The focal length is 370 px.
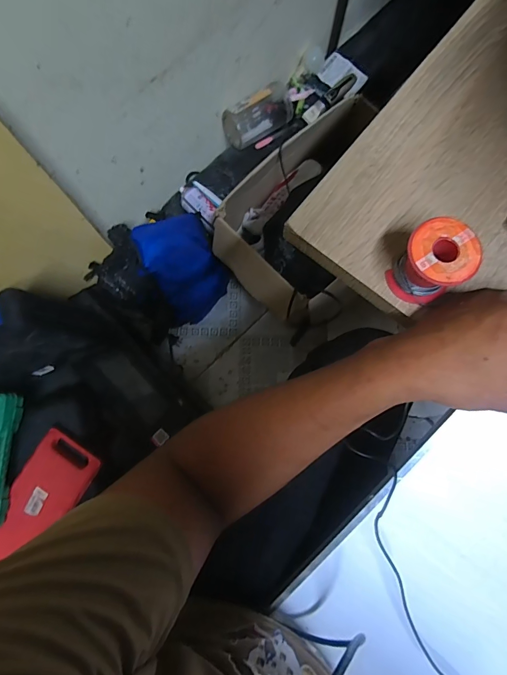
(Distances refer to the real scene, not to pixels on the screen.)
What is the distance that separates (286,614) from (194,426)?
8.63 inches

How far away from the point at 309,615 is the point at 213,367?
2.418 ft

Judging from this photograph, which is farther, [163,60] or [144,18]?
[163,60]

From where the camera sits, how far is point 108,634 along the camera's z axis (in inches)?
7.44

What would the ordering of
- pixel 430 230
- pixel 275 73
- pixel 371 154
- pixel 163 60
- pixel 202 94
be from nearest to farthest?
pixel 430 230 → pixel 371 154 → pixel 163 60 → pixel 202 94 → pixel 275 73

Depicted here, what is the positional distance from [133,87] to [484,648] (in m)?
0.971

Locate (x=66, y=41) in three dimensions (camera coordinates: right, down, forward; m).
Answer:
(-0.294, -0.467, 0.580)

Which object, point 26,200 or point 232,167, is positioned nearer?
point 26,200

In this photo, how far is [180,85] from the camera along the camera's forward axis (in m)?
0.799

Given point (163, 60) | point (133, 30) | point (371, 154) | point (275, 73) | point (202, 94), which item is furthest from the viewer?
point (275, 73)

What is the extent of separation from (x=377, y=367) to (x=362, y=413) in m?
0.040

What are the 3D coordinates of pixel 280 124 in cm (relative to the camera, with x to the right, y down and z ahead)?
(7.4, -59.2, 102.3)

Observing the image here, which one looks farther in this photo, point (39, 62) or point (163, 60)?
point (163, 60)

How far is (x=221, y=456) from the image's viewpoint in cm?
30.9

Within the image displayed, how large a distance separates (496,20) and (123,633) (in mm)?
601

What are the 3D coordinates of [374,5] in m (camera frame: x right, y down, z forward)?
(0.391, -1.074, 1.193)

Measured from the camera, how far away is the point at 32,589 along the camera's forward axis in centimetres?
17.8

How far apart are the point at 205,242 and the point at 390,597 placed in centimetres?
80.5

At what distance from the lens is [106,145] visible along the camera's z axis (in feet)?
2.571

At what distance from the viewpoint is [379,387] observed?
275mm

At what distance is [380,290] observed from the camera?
0.326 m

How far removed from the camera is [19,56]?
550 millimetres

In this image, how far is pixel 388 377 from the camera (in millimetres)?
271
